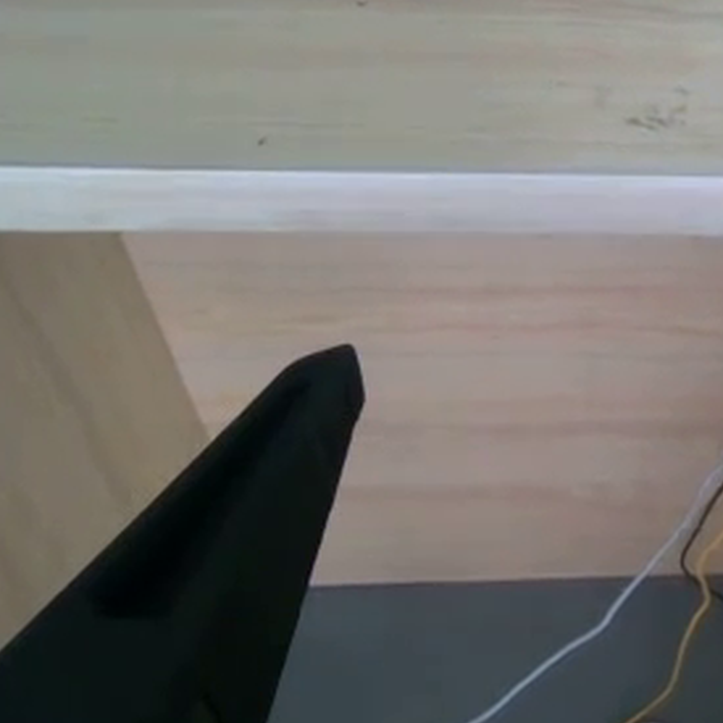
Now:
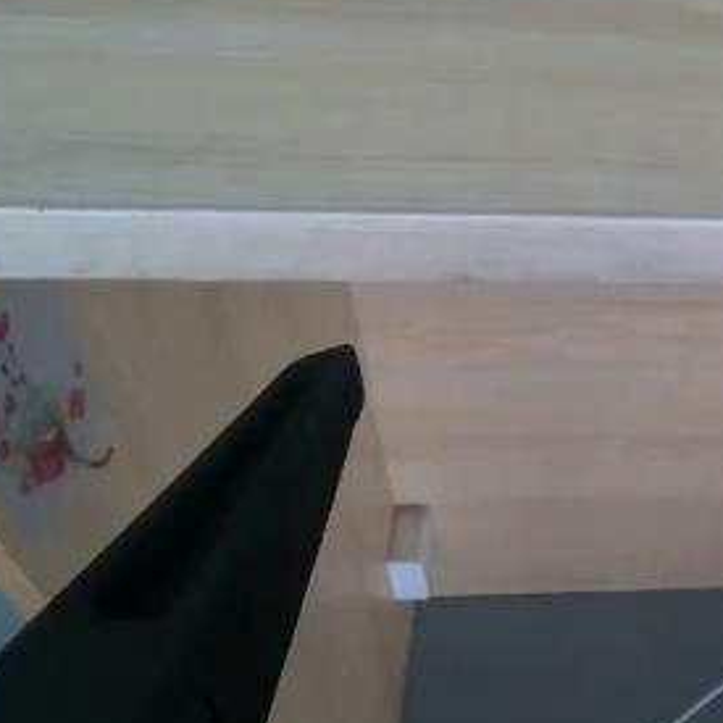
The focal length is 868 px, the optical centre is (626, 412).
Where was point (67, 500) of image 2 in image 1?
out of view
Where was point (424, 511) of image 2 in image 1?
hidden
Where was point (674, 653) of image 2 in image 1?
[522, 641]
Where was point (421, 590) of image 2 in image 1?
hidden
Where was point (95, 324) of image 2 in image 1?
out of view
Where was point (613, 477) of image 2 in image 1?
[443, 464]
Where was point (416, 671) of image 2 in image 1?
hidden
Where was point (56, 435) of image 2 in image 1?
out of view
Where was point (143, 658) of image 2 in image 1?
on the gripper
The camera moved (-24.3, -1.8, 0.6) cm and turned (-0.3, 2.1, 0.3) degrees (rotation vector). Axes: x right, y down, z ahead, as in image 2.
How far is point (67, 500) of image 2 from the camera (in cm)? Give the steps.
In image 1: out of view, so can't triangulate
Estimated depth ≈ 34.0 cm
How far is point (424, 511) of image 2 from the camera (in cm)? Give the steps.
In image 1: hidden, so can't triangulate
Estimated depth ≈ 104.6 cm
